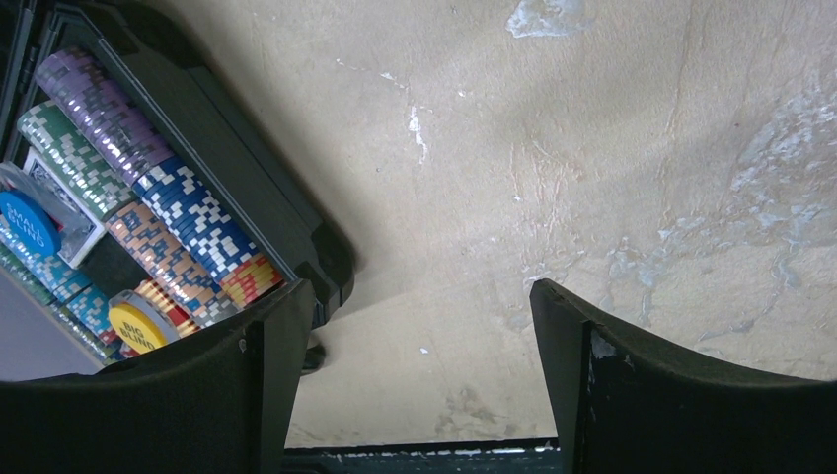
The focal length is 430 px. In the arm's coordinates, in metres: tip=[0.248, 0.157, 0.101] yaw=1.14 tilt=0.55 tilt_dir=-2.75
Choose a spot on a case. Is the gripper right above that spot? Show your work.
Case: at (137, 43)
Going straight down, the gripper lands at: (496, 190)
Error right in the image ≈ -0.181 m
Error up in the image ≈ 0.068 m
Image right, in the arm's axes = (cos(yaw), sin(yaw)) = (cos(1.14), sin(1.14)) = (0.418, 0.909)
Image up, in the arm's axes = (-sin(yaw), cos(yaw)) = (-0.909, 0.418)
Move = error right · image right + error up · image up = -0.181 · (0.418, 0.909) + 0.068 · (-0.909, 0.418) = (-0.137, -0.136) m
Target = tip + move = (0.248, 0.157) + (-0.137, -0.136) = (0.111, 0.021) m
Distance to move = √((-0.137)² + (-0.136)²) = 0.193 m
Lined up (within 0.02 m)? 0.193 ≥ 0.02, so no
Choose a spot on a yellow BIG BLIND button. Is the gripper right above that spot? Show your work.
Yellow BIG BLIND button: at (134, 326)
Going straight down, the gripper lands at: (496, 190)
Error right in the image ≈ -0.234 m
Error up in the image ≈ -0.114 m
Image right, in the arm's axes = (cos(yaw), sin(yaw)) = (cos(1.14), sin(1.14)) = (0.418, 0.909)
Image up, in the arm's axes = (-sin(yaw), cos(yaw)) = (-0.909, 0.418)
Move = error right · image right + error up · image up = -0.234 · (0.418, 0.909) + (-0.114) · (-0.909, 0.418) = (0.006, -0.260) m
Target = tip + move = (0.248, 0.157) + (0.006, -0.260) = (0.254, -0.103) m
Distance to move = √(0.006² + (-0.260)²) = 0.260 m
Lined up (within 0.02 m)? 0.260 ≥ 0.02, so no
